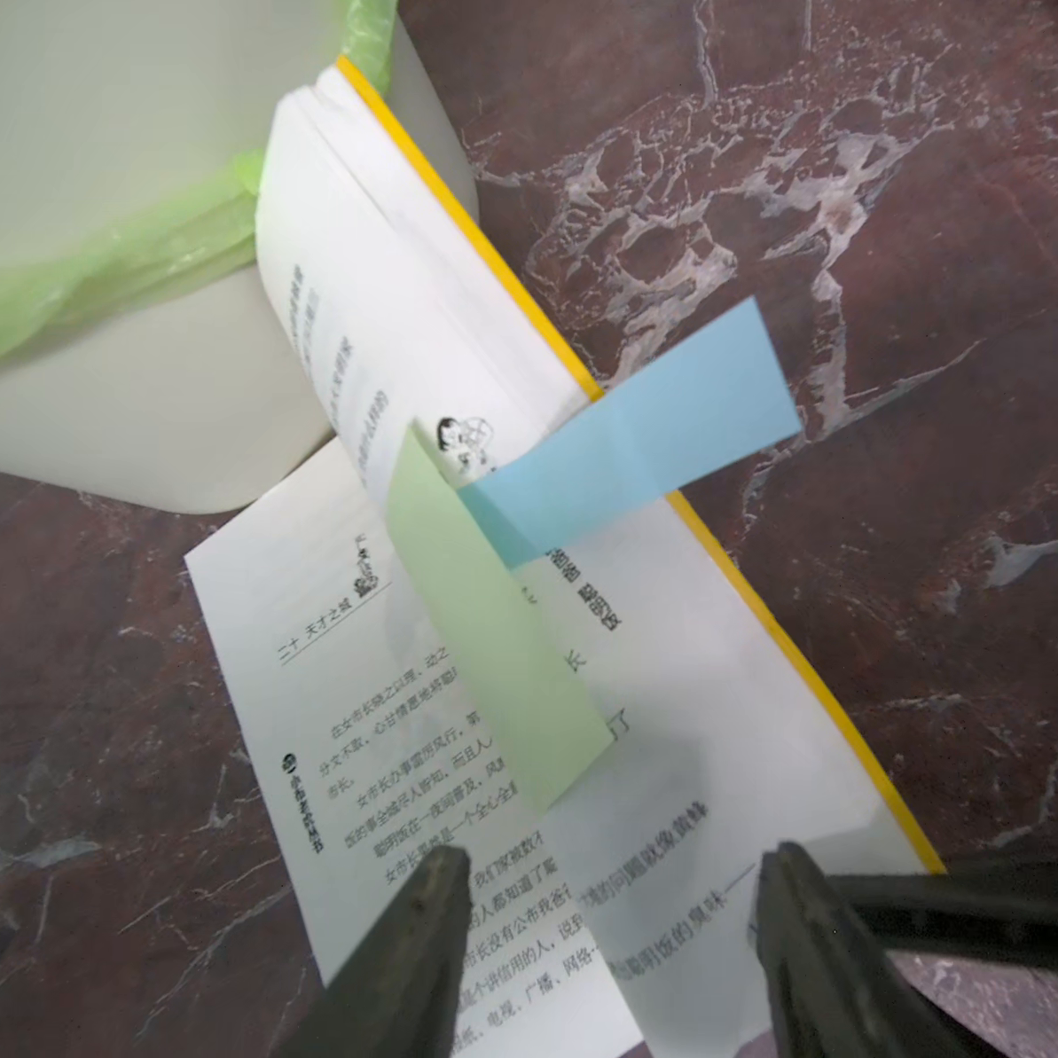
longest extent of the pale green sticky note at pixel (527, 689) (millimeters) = 78
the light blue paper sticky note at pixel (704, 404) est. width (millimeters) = 19
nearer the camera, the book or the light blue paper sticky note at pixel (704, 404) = light blue paper sticky note
